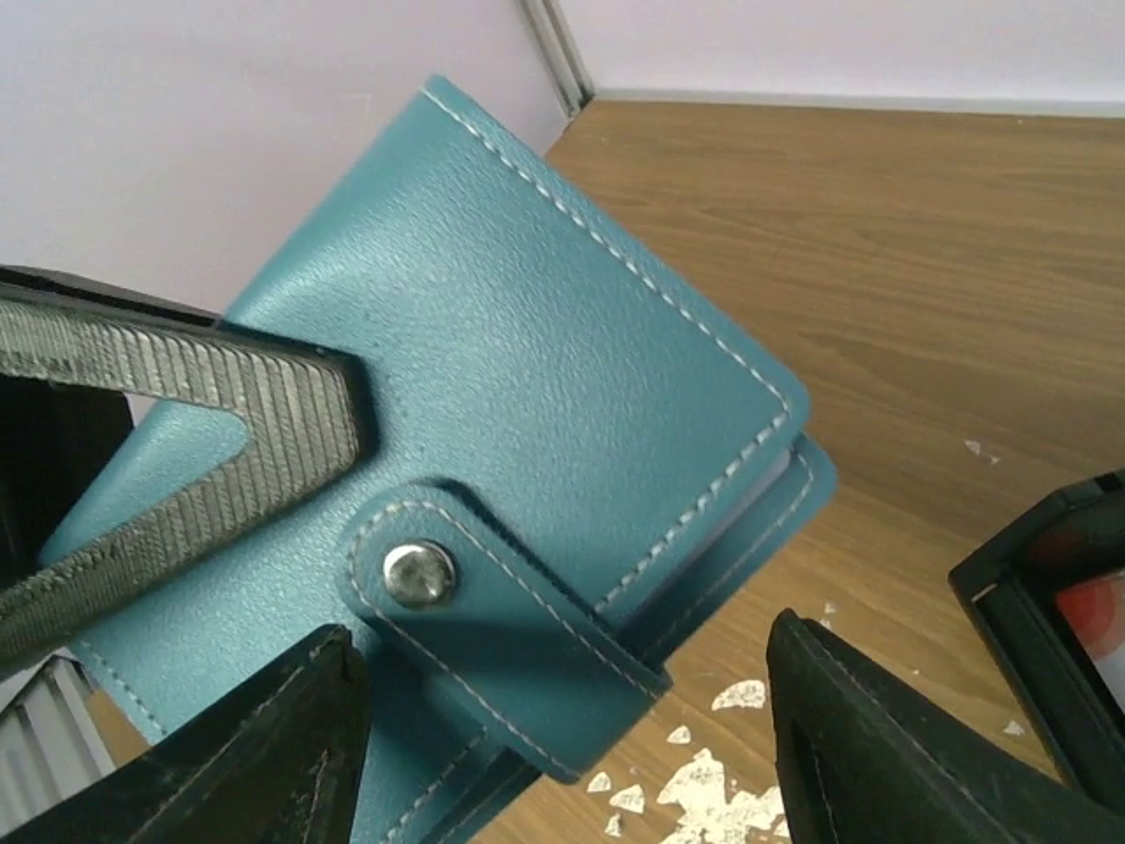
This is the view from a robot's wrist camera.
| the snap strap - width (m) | 0.022 |
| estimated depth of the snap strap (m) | 0.095 |
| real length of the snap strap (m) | 0.048 |
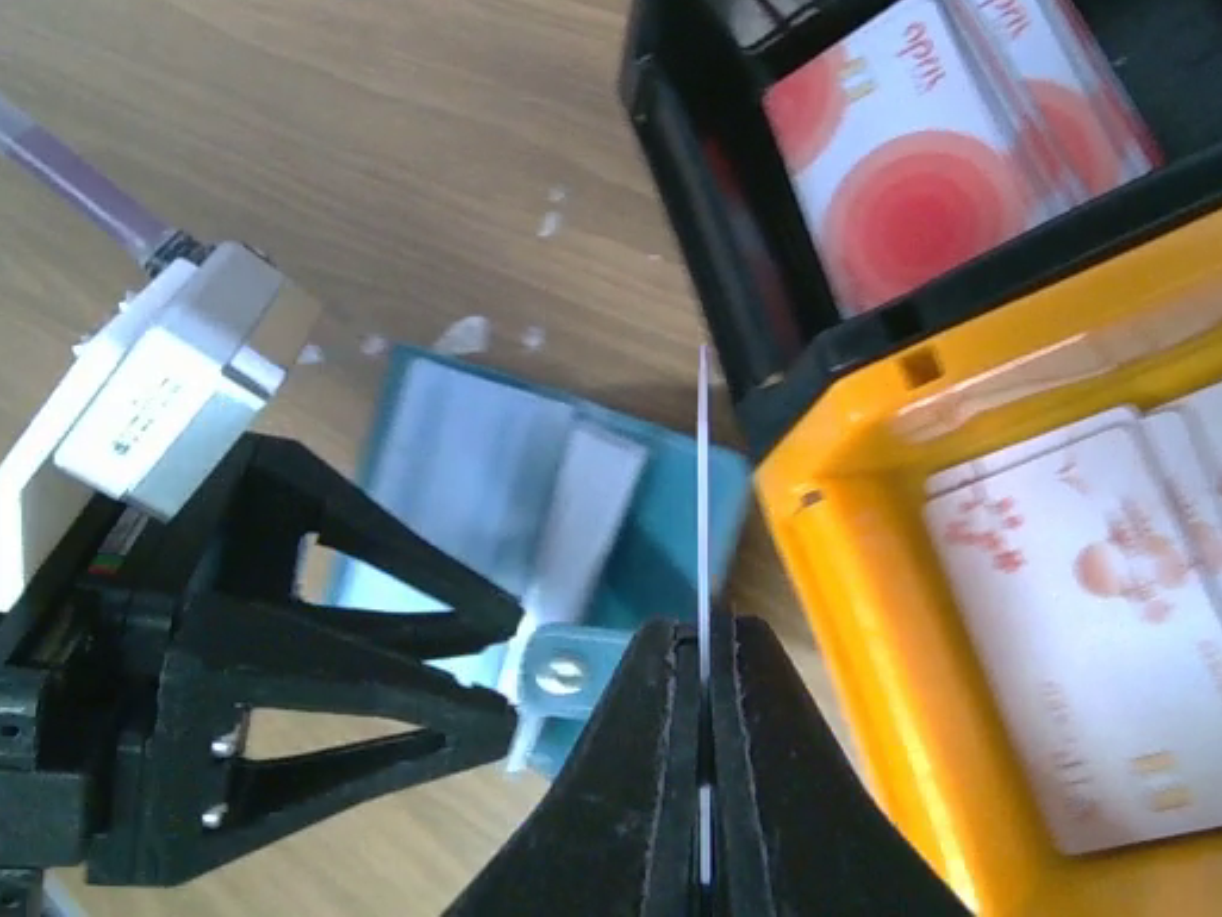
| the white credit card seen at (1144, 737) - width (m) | 0.051 |
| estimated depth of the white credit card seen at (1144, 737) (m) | 0.201 |
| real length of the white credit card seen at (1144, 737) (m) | 0.084 |
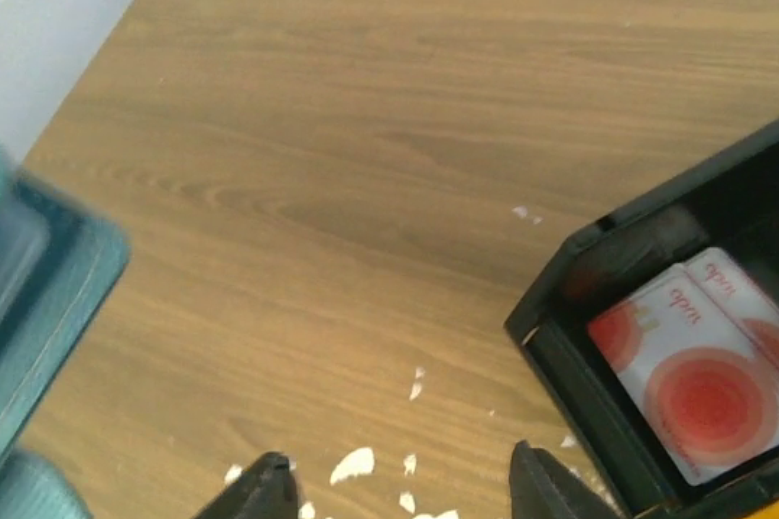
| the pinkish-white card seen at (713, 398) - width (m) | 0.059 |
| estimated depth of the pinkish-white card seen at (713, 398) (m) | 0.253 |
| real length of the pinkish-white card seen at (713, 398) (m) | 0.088 |
